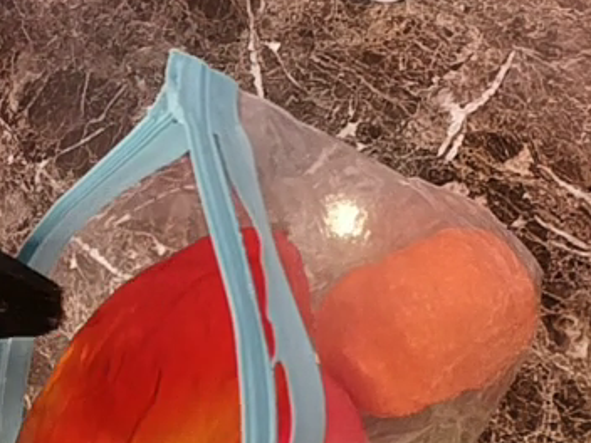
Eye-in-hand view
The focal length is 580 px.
[request] Please report the distance between the lens and point (163, 56). Measure in cm. A rough figure will do.
[reply] 37
[request] Which is further into the scene, point (467, 311) or point (546, 264)?
[reply] point (546, 264)
[request] How much distance separates the camera from point (551, 93)? Measure in cm. A rough figure will do.
[reply] 26
[request] Does point (0, 17) fall at a range of less than 30 cm from the camera?
[reply] No.
[request] Give an estimate of the distance between point (163, 56) and point (66, 121). Measure in cm. A rough figure will do.
[reply] 9
[request] Checking: how far is point (266, 24) from my camera right now? Measure in cm. A rough figure will do.
[reply] 34
[request] How far is point (66, 121) from me, looking through this camera? Measure in cm. A rough figure will do.
[reply] 40
[request] Point (467, 311) to point (266, 24), how far? Measure in cm. A rough figure will do.
[reply] 24
